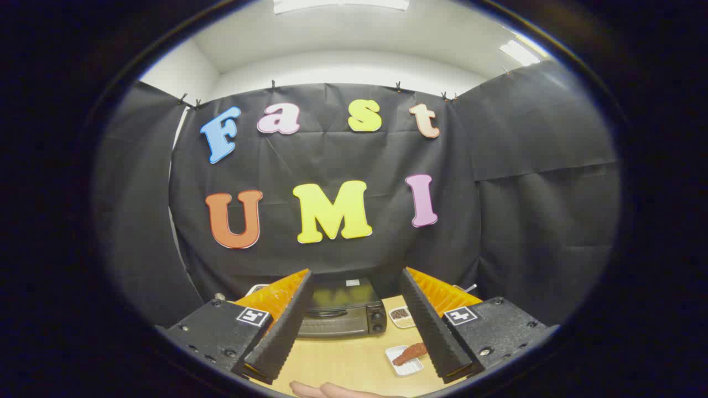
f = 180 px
How far does the camera sit from the toaster oven near (343,312) (m)? Number only.

0.413

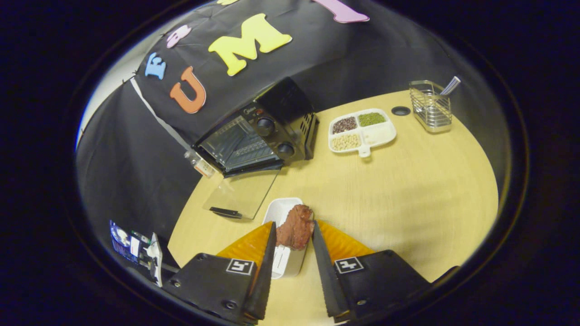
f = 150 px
How far does the camera sit from the black toaster oven near (258,131) (m)? Number only.

0.284

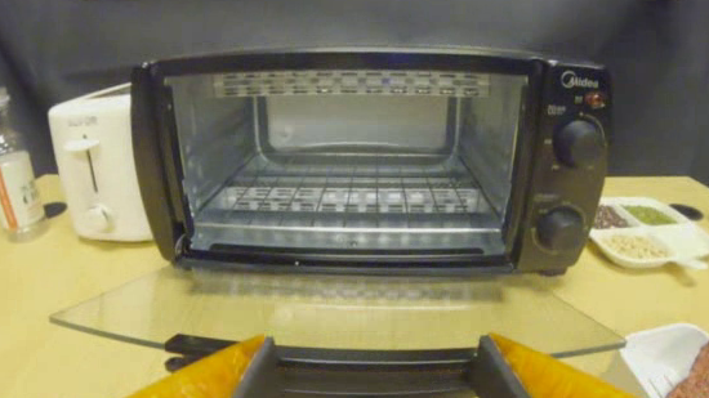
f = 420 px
How far does the camera sit from the oven near (368,157) (m)? Number only.

0.502

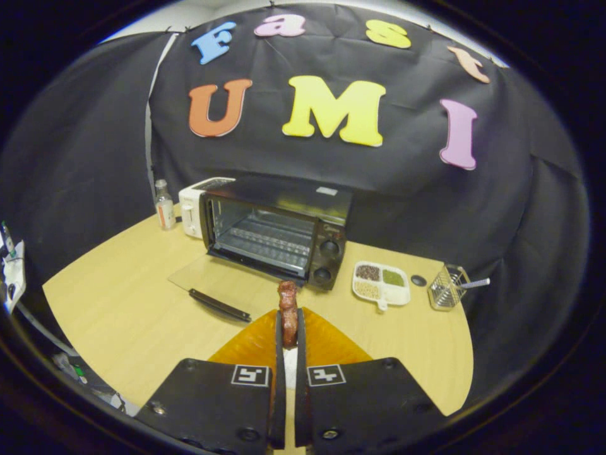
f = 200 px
How far does the camera sit from the toaster oven near (277,230) (m)? Number only.

0.616

